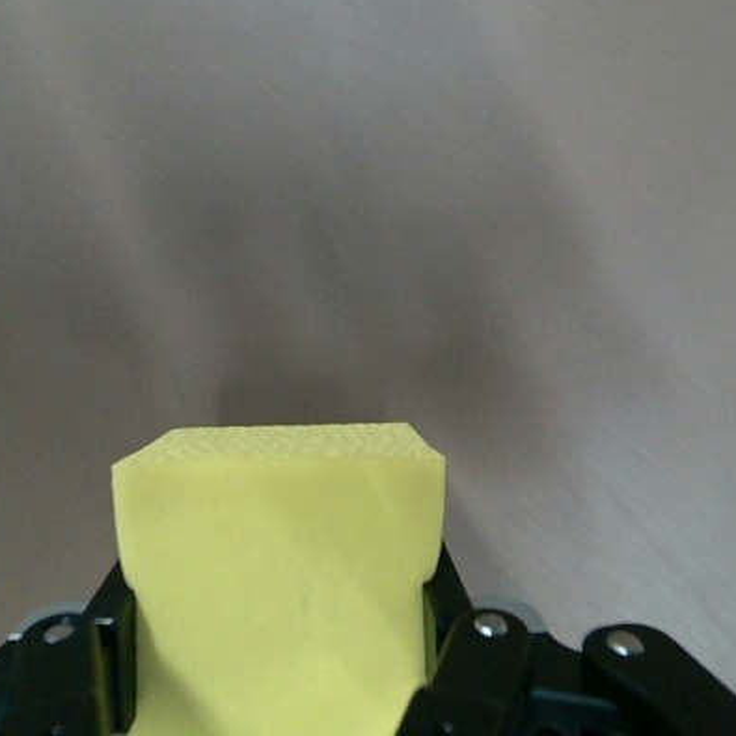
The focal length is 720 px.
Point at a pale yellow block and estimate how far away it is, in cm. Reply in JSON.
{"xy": [278, 548], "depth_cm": 12.7}
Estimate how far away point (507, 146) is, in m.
0.22
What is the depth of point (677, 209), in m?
0.21
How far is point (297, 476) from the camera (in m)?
0.13
